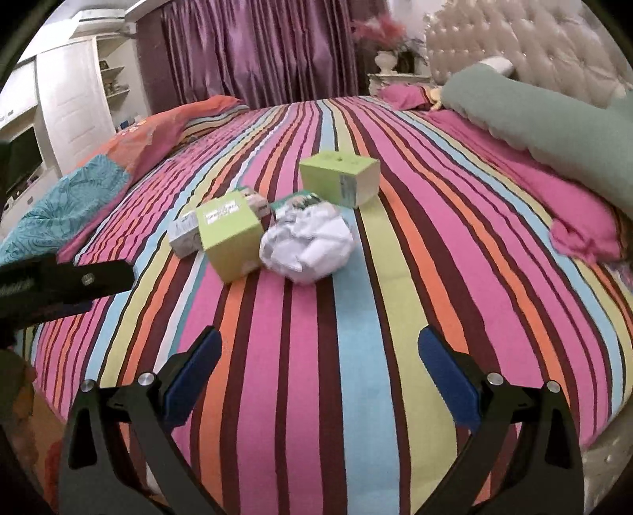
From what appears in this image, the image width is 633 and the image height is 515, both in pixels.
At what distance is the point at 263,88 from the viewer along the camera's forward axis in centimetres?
212.5

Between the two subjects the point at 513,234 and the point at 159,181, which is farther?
the point at 159,181

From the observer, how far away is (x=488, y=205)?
25.8cm

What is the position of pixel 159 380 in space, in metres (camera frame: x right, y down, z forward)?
(-0.057, 0.043, 0.063)

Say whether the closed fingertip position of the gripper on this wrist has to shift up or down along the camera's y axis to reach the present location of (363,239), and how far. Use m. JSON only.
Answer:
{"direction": "up", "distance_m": 0.055}

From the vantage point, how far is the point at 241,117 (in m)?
1.078

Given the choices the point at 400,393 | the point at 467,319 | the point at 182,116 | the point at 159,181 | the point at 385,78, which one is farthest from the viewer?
the point at 385,78

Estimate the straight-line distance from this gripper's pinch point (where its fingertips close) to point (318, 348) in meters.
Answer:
0.042

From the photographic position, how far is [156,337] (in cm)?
17.8

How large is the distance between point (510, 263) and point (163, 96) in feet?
11.130

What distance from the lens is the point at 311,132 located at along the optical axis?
1.883 ft

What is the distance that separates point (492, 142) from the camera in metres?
0.379

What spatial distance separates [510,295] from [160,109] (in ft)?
11.195

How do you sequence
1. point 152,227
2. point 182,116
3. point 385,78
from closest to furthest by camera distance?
point 152,227 < point 182,116 < point 385,78

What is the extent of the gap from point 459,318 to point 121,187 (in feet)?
2.532

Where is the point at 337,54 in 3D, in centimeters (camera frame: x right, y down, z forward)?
(17.5, -217.1, 189.5)

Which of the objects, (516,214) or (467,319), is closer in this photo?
(467,319)

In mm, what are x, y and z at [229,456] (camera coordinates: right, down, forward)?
(-59, 127, 108)

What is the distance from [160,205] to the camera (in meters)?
0.387

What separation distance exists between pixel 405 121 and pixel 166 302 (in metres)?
0.726

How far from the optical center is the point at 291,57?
190.4 centimetres

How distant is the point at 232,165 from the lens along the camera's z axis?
45.7 centimetres

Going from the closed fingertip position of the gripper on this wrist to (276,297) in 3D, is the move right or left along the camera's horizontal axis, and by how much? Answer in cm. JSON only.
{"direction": "left", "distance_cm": 3.8}

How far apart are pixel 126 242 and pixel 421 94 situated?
40.70 inches

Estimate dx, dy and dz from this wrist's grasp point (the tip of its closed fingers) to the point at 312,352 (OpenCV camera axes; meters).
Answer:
(-0.007, 0.029, 0.031)

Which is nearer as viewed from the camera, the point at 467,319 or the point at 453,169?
the point at 467,319

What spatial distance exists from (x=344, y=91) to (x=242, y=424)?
2.862 meters
